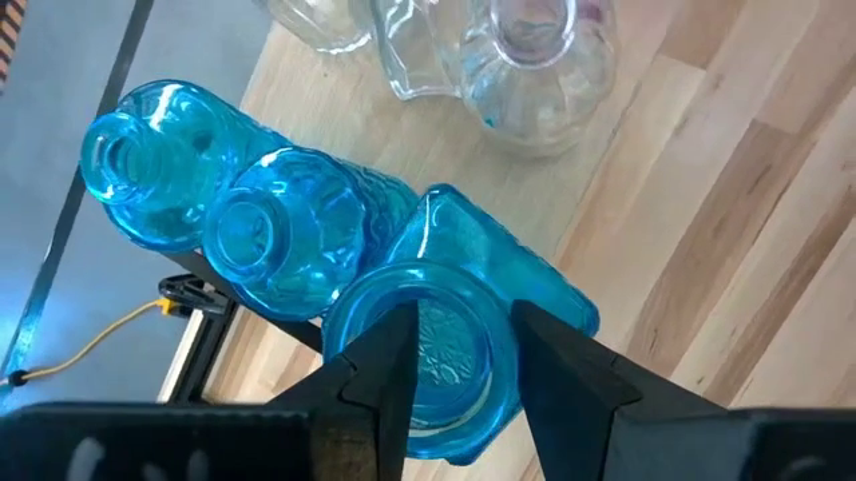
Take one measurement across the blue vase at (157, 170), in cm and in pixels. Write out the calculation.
True size: about 6.1 cm
Opposite edges: (113, 220), (221, 100)
Size in the image = sqrt((221 - 113)^2 + (220 - 100)^2) = 161 px
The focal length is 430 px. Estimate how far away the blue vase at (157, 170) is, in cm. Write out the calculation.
Distance = focal length * true size / size in the image = 430 * 6.1 / 161 = 16.3 cm
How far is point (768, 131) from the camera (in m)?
0.310
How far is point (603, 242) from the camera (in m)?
0.340
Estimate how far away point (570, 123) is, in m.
0.181
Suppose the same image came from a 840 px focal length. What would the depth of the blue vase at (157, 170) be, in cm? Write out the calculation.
Distance = focal length * true size / size in the image = 840 * 6.1 / 161 = 31.8 cm
